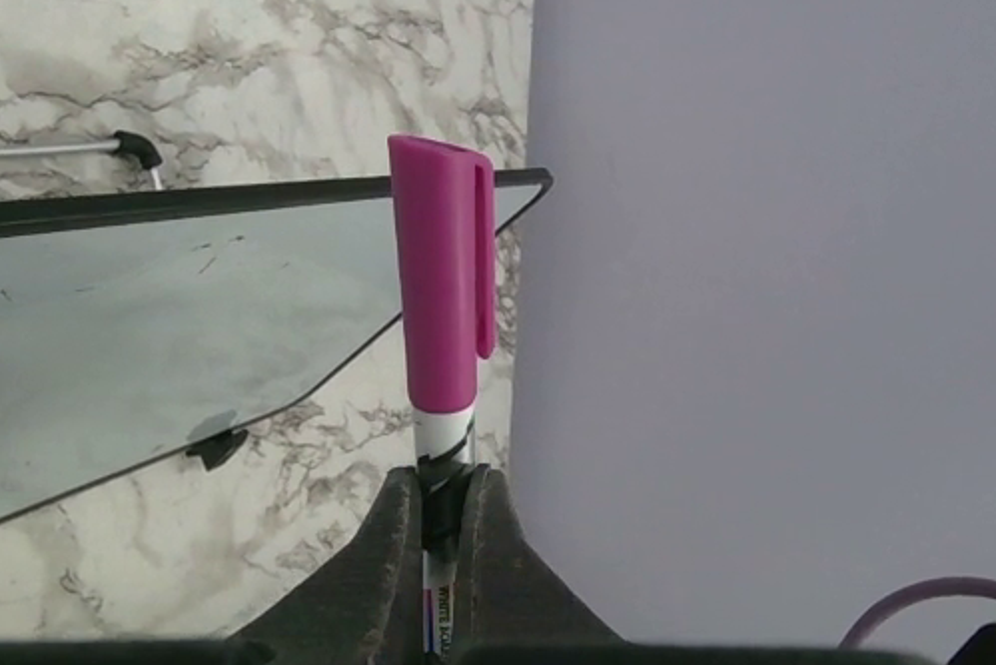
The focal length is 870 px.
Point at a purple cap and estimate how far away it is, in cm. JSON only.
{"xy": [438, 172], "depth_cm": 11.7}
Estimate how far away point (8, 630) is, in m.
0.372
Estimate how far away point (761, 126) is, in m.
0.782
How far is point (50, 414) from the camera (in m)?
0.270
